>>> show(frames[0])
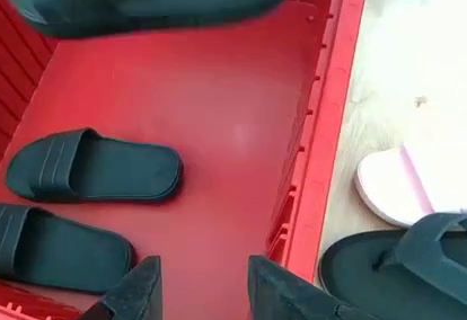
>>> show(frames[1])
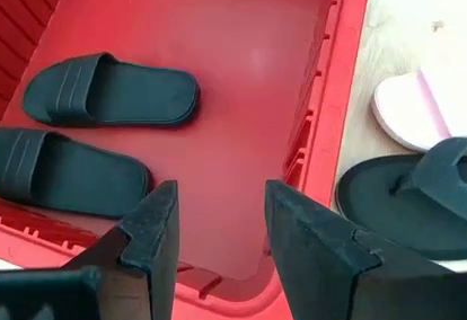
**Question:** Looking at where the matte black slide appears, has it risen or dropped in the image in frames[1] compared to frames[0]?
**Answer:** risen

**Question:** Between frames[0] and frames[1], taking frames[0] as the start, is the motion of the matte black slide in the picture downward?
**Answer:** no

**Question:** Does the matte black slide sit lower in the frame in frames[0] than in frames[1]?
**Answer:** yes

